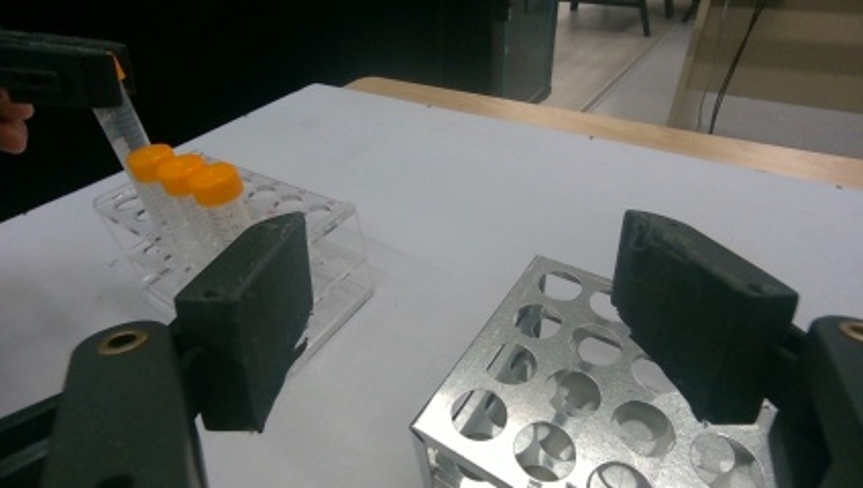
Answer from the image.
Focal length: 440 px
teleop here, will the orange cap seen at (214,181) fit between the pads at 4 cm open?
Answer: yes
